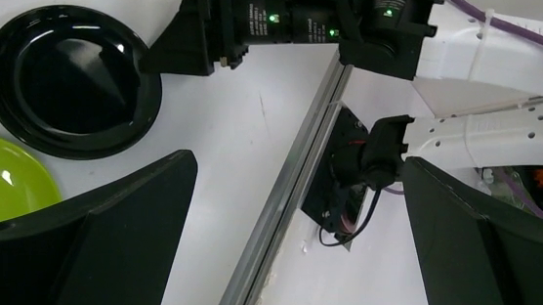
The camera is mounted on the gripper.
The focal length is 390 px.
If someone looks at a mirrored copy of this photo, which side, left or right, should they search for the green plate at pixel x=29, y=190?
right
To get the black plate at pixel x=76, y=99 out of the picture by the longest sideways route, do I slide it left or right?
right
